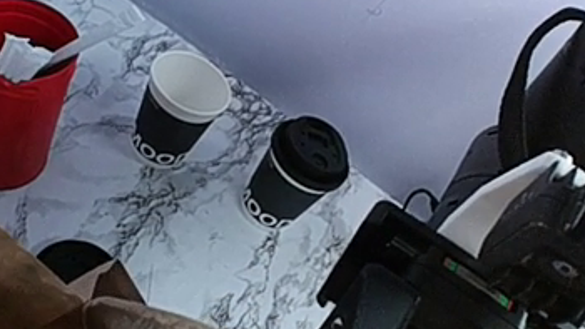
the black lid seen at (308,146) width across - 0.085 meters
farther target (the black lid seen at (308,146), the red cup seen at (2,124)) - the black lid
